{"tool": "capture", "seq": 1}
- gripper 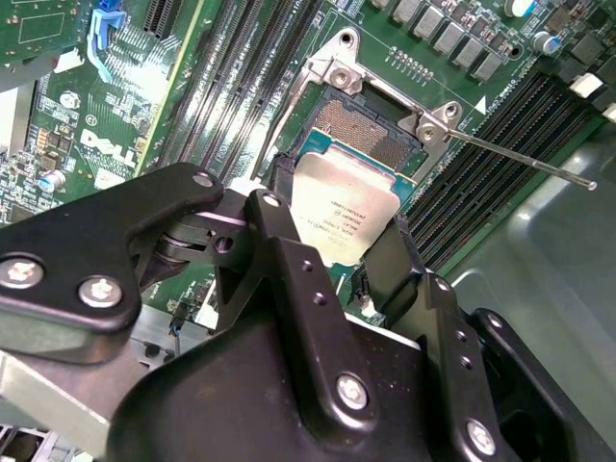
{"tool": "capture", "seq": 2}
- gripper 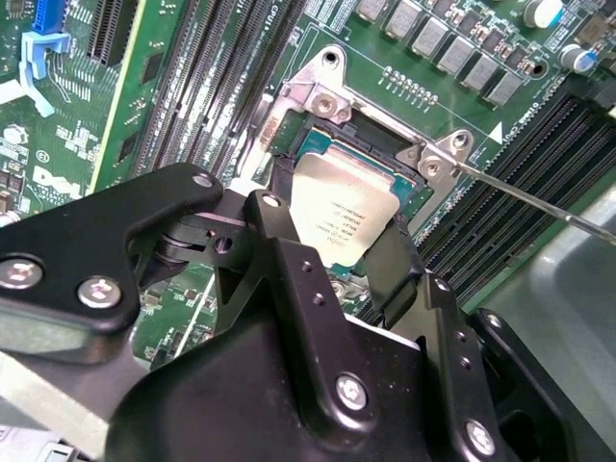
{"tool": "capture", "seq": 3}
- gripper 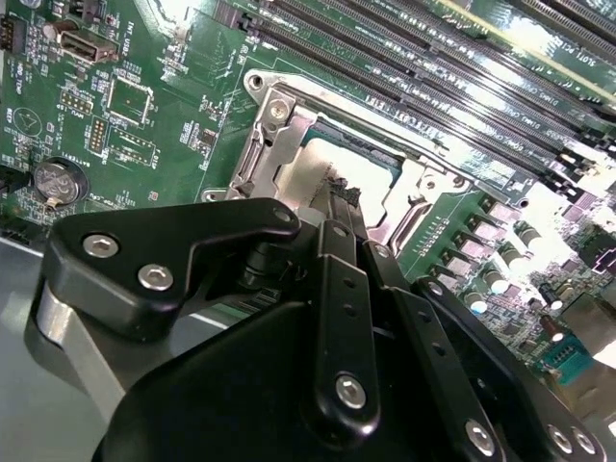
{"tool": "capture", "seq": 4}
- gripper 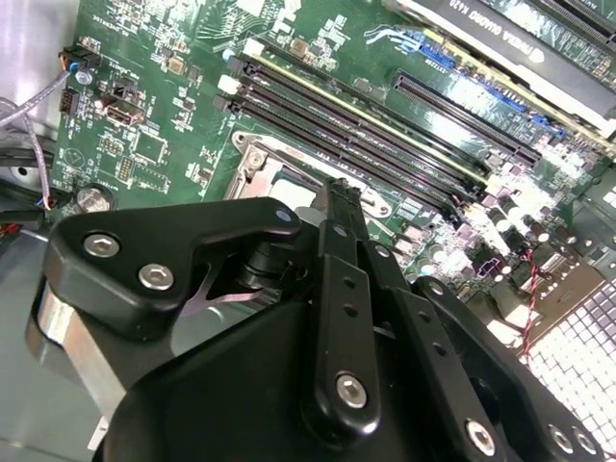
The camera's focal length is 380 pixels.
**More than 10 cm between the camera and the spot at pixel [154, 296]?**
no

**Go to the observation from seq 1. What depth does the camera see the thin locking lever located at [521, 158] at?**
12.8 cm

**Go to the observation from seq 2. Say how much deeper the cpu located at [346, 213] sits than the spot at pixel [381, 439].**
8.2 cm

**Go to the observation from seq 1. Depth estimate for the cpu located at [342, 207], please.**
14.7 cm

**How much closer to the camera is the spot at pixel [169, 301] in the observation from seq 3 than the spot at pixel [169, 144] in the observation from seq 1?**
10.4 cm

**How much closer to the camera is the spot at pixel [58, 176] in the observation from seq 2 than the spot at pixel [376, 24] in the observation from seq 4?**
2.5 cm

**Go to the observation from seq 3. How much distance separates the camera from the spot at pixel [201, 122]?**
15.8 cm

